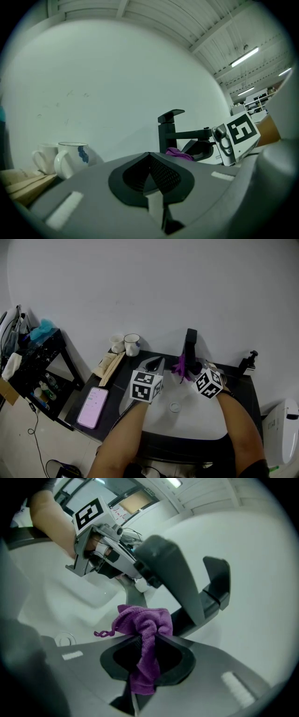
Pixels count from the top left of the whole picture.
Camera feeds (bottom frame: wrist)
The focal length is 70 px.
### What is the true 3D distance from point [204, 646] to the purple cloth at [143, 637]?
about 7.6 centimetres

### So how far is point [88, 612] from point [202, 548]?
about 54.5 centimetres

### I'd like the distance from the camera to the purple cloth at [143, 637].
about 9.4 centimetres

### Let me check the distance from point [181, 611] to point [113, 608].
about 21.0 centimetres

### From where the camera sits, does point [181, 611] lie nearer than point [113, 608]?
yep

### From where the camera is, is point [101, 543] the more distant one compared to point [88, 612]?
nope

